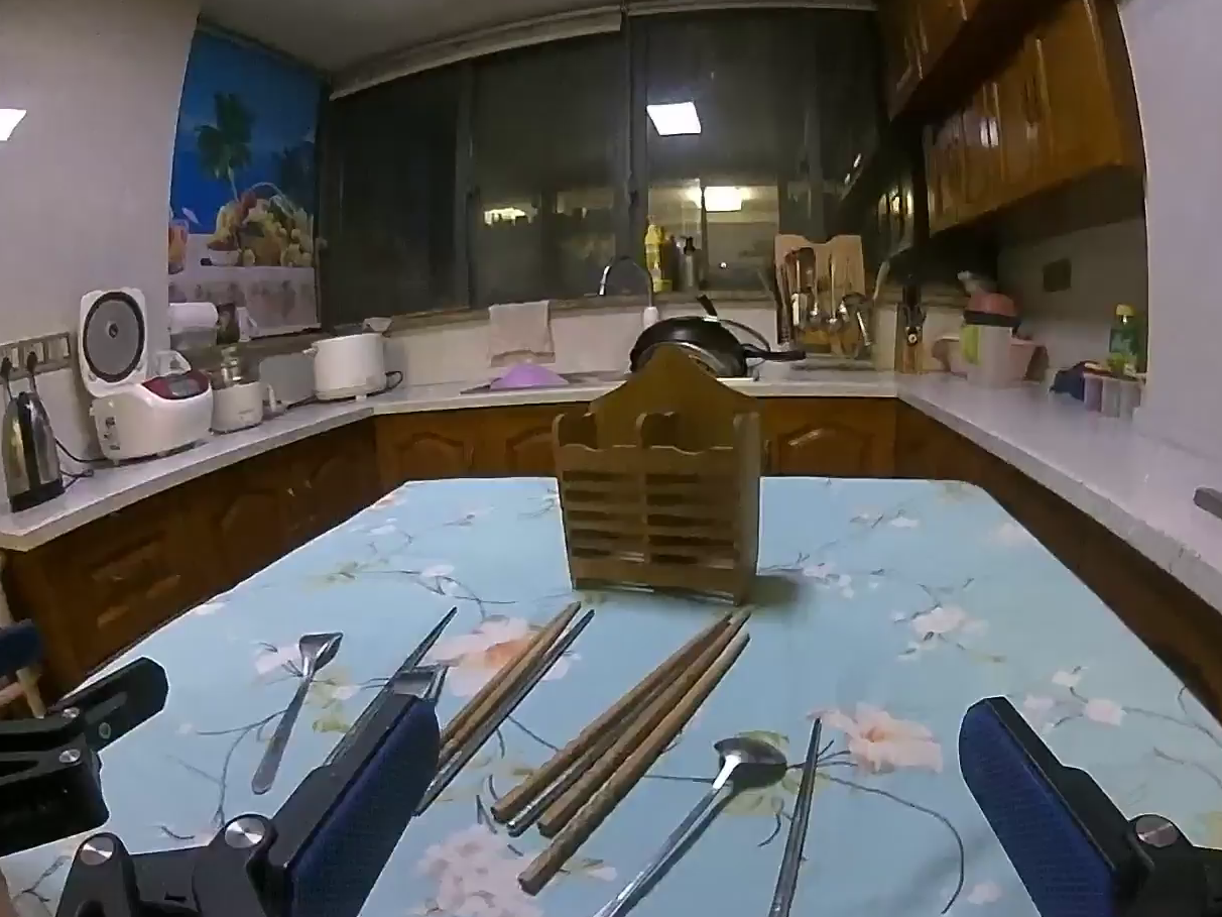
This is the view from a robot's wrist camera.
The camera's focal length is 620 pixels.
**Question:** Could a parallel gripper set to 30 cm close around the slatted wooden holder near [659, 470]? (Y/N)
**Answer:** Y

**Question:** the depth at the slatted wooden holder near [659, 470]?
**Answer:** 17.4 in

